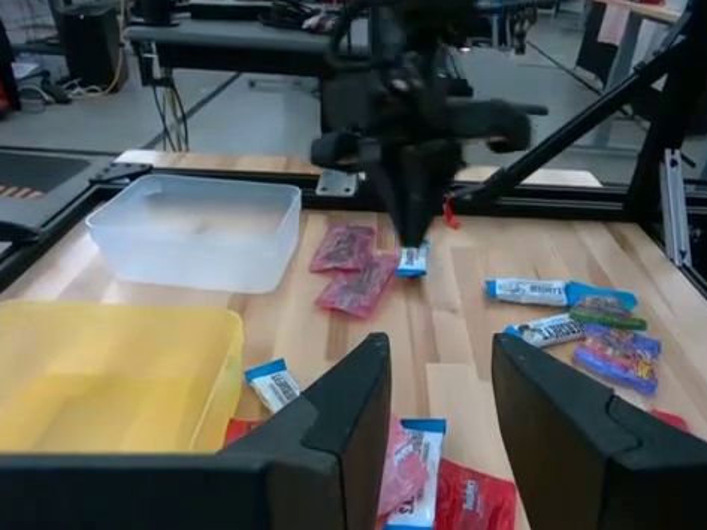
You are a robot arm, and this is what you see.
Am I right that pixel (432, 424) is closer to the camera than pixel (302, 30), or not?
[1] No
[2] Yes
2
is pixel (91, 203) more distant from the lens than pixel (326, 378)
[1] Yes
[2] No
1
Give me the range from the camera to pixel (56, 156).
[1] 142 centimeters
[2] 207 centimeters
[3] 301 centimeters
3
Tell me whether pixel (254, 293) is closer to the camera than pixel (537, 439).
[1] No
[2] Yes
1
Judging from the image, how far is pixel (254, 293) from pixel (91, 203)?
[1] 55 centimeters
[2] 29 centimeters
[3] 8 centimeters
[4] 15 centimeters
2
